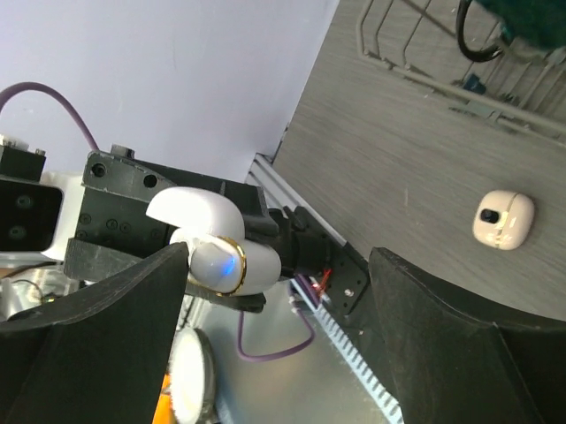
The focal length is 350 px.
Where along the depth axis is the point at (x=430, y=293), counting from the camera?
3.5 inches or so.
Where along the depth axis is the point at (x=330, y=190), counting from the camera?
21.3 inches or so.
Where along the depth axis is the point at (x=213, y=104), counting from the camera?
26.0 inches or so.
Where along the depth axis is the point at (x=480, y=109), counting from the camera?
11.1 inches or so.
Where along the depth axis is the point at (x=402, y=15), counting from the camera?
18.3 inches or so.
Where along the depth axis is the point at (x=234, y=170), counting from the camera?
29.7 inches or so.
